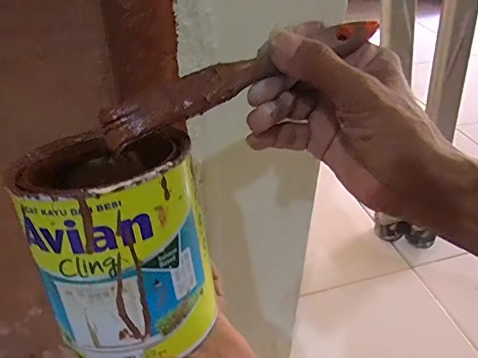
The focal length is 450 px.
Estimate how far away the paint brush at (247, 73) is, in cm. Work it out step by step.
Opposite edges: (103, 135), (379, 22)
Real size parallel to the image plane ≈ 17.3 cm
Size in the image = sqrt((379 - 103)^2 + (135 - 22)^2) = 298 px
Depth = focal length * real size / size in the image = 450 * 17.3 / 298 = 26.1 cm
